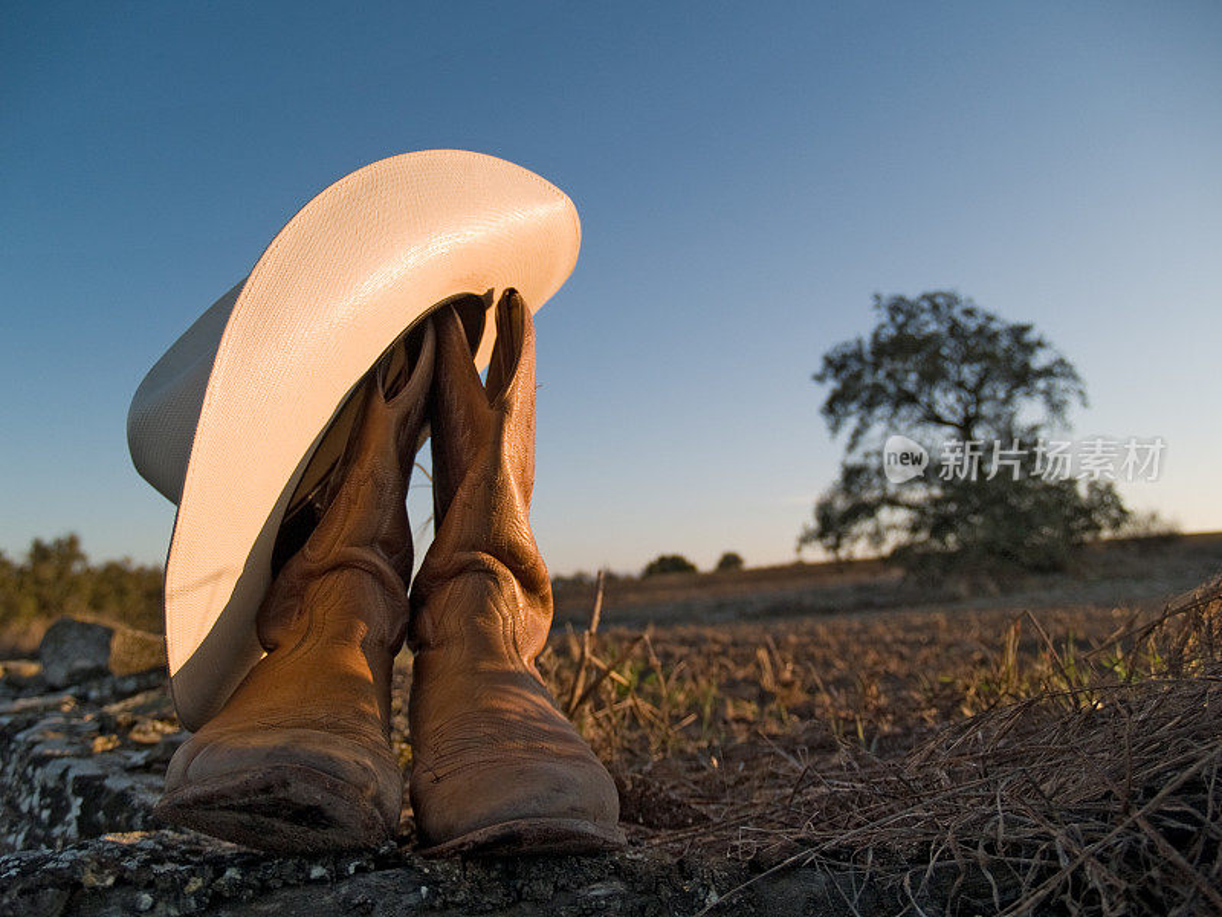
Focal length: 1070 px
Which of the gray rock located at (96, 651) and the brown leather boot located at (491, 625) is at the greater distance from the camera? The gray rock
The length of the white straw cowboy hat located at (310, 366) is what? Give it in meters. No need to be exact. Approx. 0.33 meters
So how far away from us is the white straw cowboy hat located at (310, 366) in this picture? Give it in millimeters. Approx. 553 millimeters
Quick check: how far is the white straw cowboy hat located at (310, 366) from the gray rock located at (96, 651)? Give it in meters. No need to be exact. Approx. 0.99 meters
